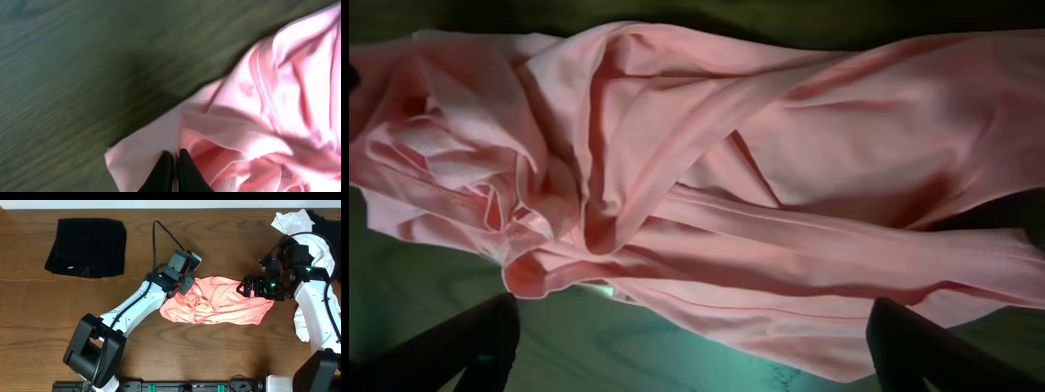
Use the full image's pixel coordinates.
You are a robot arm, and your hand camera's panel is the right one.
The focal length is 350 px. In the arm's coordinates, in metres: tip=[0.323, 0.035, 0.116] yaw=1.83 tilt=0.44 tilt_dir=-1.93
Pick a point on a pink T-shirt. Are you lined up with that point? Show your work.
Pink T-shirt: at (708, 173)
Spot straight below the gripper: (765, 224)
Offset right in the picture ≈ -0.036 m
Offset up in the picture ≈ 0.026 m
Picture right, in the arm's axes = (cos(yaw), sin(yaw)) = (cos(1.83), sin(1.83)) = (-0.256, 0.967)
Picture up, in the arm's axes = (-sin(yaw), cos(yaw)) = (-0.967, -0.256)
Move = offset right * picture right + offset up * picture up = -0.036 * (-0.256, 0.967) + 0.026 * (-0.967, -0.256) = (-0.016, -0.041) m
Target = tip + move = (0.323, 0.035) + (-0.016, -0.041) = (0.307, -0.006) m
Length of the move = sqrt((-0.016)^2 + (-0.041)^2) = 0.044 m
Lined up (within 0.02 m)? 0.044 >= 0.02, so no
